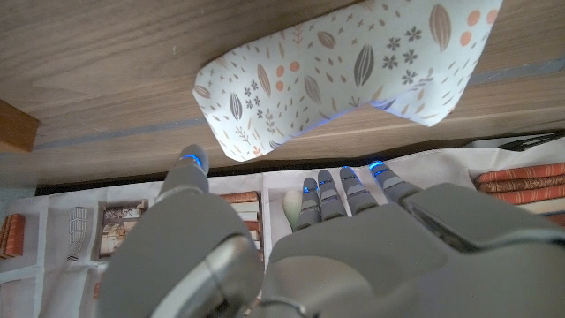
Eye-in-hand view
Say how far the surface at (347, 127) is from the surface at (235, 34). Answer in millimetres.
205 mm
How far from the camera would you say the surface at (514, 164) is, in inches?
13.2 in
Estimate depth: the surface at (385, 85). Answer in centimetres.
10.9 cm
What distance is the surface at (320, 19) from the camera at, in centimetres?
12.3 cm
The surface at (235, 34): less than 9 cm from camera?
no
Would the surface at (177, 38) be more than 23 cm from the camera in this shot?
no
